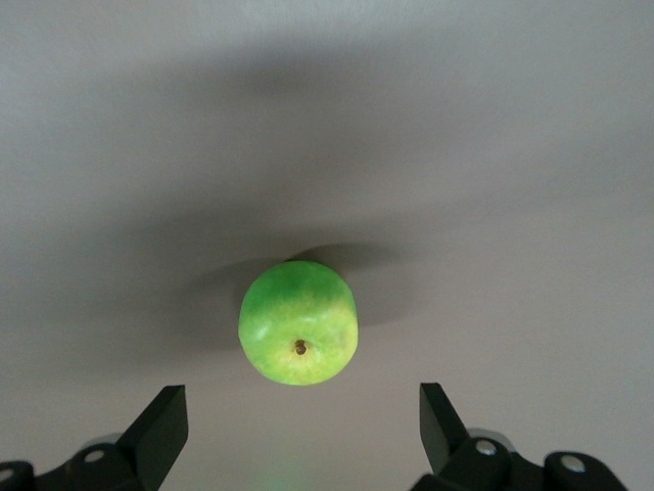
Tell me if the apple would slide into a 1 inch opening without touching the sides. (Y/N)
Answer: N
